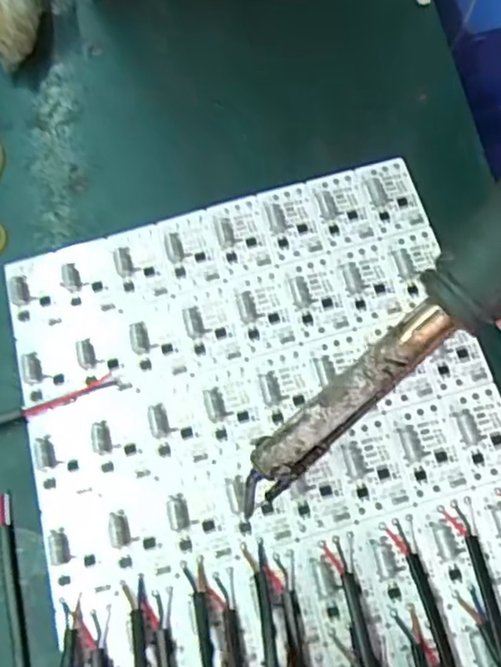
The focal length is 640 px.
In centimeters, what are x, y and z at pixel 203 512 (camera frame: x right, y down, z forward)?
(-1.9, 7.4, 26.7)

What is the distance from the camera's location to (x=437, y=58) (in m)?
0.34

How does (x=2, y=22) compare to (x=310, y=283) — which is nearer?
(x=310, y=283)

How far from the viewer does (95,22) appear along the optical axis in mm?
359

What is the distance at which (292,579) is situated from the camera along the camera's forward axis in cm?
25.6

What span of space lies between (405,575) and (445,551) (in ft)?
0.06

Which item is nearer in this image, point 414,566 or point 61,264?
point 414,566

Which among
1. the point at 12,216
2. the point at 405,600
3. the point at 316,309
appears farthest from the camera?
the point at 12,216

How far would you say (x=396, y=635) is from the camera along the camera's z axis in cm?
24.7

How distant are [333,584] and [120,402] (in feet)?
0.39

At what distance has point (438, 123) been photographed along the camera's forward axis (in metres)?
0.32

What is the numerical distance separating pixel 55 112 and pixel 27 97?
21mm

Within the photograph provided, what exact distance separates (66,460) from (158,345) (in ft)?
0.21

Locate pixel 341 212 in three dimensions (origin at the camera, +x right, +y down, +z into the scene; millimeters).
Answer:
(44, -59, 304)

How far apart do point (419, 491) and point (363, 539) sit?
3.0 cm

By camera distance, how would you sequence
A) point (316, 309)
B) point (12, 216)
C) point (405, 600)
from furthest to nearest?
point (12, 216) > point (316, 309) > point (405, 600)

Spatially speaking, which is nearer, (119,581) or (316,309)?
(119,581)

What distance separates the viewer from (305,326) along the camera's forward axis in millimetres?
288

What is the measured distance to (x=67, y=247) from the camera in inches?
12.26

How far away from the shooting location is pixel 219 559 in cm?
26.1

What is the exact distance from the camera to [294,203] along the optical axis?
0.31 metres

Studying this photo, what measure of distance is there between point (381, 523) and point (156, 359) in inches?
4.73

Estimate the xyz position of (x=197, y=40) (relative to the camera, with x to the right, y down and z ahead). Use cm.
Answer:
(-2.9, -16.1, 34.6)
